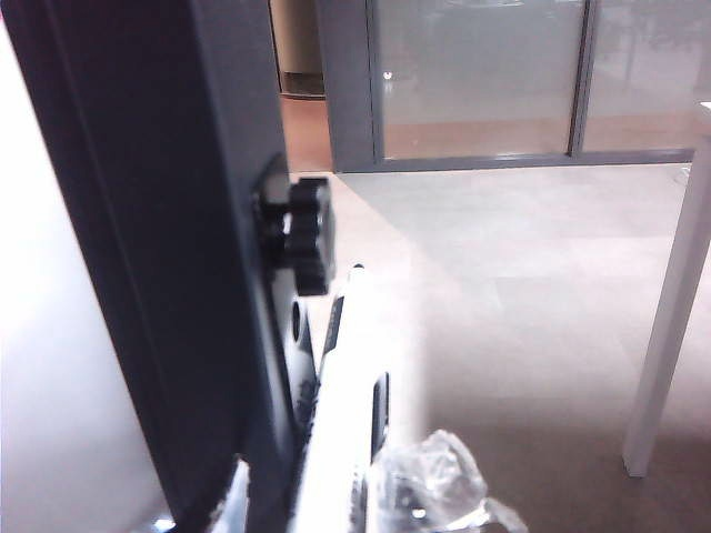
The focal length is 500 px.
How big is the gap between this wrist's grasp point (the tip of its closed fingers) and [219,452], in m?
0.021

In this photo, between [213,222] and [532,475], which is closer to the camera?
[213,222]

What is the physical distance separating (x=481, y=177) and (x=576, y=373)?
1.521 m

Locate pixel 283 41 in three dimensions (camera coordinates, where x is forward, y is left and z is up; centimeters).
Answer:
(280.1, 43.1, 123.4)

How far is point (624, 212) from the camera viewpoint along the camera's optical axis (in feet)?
7.165

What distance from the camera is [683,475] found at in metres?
1.061

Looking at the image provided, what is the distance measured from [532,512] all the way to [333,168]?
2112mm

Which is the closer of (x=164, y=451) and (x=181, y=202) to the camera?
(x=181, y=202)

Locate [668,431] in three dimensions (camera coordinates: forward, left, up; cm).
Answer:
(116.3, -70.3, -38.2)

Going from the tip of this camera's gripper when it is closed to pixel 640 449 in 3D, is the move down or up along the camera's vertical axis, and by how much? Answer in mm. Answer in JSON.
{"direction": "down", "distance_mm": 346}

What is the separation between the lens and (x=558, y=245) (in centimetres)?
195.7

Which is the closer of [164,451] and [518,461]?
[164,451]

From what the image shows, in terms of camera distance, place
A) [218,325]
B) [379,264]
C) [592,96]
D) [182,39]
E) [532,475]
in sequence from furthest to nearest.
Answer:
[592,96] > [379,264] > [532,475] > [218,325] > [182,39]

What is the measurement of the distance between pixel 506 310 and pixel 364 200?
1087 millimetres

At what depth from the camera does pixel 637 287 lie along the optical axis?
167.8 cm

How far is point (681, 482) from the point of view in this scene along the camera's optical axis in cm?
104.7

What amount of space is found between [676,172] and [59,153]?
2995 mm

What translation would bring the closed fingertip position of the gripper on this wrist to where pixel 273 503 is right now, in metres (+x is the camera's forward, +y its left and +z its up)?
(0.012, 0.010, -0.014)

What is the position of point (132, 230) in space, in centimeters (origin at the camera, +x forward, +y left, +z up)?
(8.0, 3.6, 0.5)

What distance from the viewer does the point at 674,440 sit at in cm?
114.0

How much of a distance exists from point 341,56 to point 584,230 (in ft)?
4.643

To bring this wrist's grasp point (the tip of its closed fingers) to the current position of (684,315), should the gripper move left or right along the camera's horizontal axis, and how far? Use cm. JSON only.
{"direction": "right", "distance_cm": 57.3}

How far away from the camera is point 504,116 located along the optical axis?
2.602m

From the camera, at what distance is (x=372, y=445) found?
0.114 meters

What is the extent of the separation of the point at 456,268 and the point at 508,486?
2.978 ft

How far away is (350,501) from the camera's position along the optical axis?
0.098 m

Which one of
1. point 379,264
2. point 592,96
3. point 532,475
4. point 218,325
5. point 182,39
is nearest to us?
point 182,39
